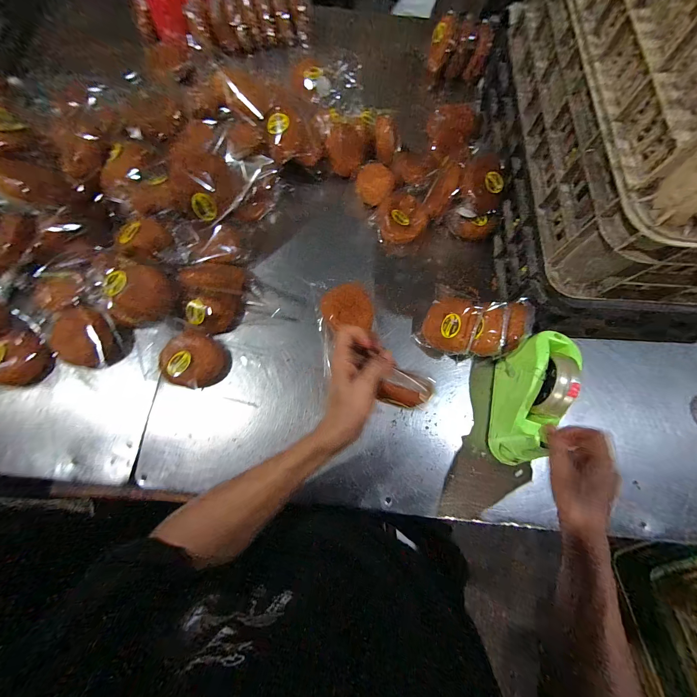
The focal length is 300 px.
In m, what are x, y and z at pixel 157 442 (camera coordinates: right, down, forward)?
(-0.313, 0.154, 0.484)

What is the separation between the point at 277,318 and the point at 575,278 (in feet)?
1.53

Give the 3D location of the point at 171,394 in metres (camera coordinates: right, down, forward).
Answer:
(-0.299, 0.078, 0.498)

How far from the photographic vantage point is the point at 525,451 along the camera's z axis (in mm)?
428

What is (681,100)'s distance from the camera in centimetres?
27.3

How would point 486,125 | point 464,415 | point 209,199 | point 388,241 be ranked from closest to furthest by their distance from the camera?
point 209,199 → point 464,415 → point 388,241 → point 486,125

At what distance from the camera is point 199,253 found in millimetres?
492

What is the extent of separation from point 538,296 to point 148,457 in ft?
2.21

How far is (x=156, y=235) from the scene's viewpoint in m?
0.47

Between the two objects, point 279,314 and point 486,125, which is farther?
point 486,125

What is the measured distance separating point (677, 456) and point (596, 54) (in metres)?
0.62

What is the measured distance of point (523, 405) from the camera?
1.436ft

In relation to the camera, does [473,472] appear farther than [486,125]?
No

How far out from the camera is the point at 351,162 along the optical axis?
597 mm

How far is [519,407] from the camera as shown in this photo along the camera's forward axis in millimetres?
441

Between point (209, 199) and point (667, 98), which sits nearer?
point (667, 98)

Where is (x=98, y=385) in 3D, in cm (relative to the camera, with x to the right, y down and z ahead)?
(-42.6, 6.3, 50.4)

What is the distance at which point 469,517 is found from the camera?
0.47 meters

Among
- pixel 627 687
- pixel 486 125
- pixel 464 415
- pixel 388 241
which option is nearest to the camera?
pixel 627 687

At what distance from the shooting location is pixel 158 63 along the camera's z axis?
27.61 inches

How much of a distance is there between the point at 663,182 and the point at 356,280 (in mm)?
403

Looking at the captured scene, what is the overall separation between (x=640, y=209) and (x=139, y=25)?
1.06m

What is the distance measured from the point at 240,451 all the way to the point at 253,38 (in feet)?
3.10
